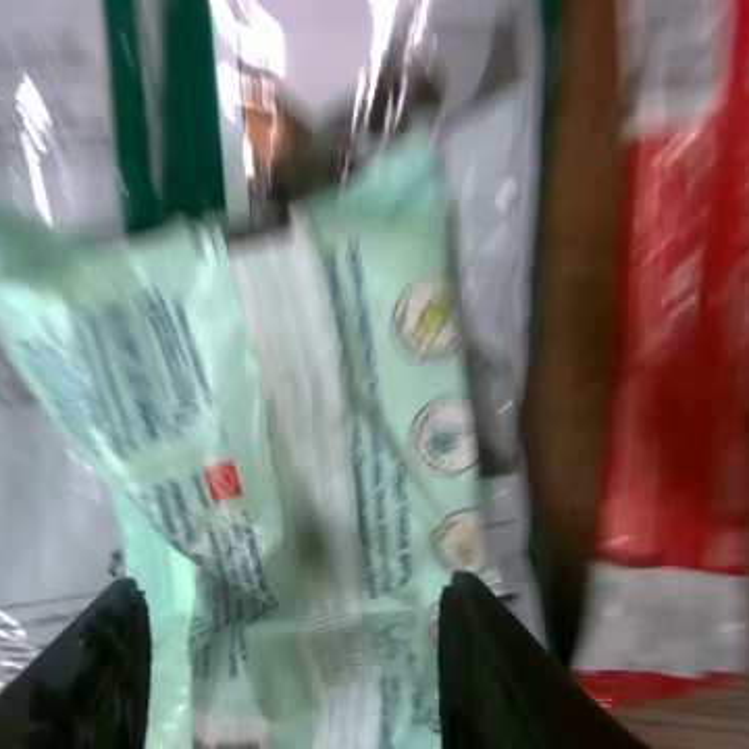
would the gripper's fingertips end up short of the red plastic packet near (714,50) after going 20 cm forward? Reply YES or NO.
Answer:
NO
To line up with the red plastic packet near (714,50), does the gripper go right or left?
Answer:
right
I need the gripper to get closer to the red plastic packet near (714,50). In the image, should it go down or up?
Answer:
up
